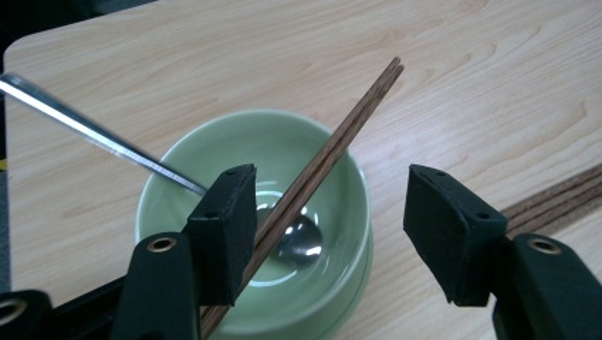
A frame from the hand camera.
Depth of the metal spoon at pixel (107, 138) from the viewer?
~15.5 centimeters
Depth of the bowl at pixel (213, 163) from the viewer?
~19.8 centimeters
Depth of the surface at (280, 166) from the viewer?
~21.3 centimeters
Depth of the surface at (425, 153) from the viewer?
~25.5 centimeters
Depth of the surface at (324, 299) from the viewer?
~13.6 centimeters
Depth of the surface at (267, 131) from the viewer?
~19.6 centimeters
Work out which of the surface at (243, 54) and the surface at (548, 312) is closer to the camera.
the surface at (548, 312)
